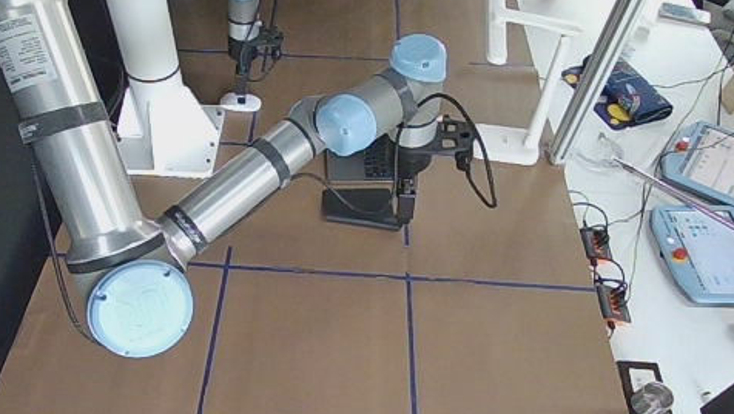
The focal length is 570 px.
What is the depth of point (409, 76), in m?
0.764
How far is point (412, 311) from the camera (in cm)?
118.8
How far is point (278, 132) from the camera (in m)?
0.850
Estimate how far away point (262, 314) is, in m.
1.186
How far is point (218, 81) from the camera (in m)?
1.634
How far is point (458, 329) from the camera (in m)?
1.165
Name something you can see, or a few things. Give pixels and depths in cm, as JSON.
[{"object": "blue space pattern pouch", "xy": [626, 99], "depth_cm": 171.5}, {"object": "small metal cup", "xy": [653, 399], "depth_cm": 108.2}, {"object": "metal reacher grabber stick", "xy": [606, 152], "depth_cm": 161.8}]
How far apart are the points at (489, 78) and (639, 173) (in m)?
0.488
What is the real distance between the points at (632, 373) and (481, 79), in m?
0.928
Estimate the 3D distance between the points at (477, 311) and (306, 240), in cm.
40.4
